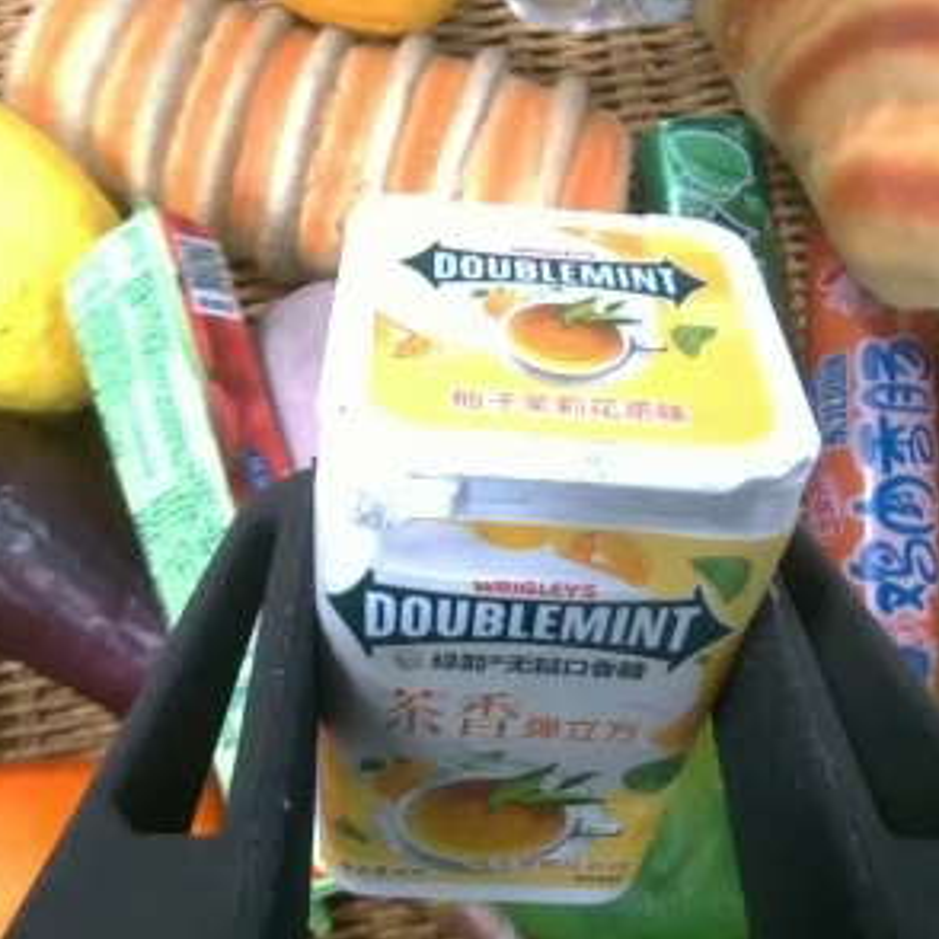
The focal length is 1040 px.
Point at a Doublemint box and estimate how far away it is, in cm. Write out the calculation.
Position in the image: (557, 563)
Endpoints: (314, 537), (762, 603)
Span in pixels = √((762 − 314)² + (603 − 537)²) = 453 px
Physical span ≈ 4.6 cm
Depth = focal length × physical span / span in pixels = 1040 × 4.6 / 453 = 10.6 cm
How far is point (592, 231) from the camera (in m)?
0.117
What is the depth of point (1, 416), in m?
0.225
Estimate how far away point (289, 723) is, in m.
0.102
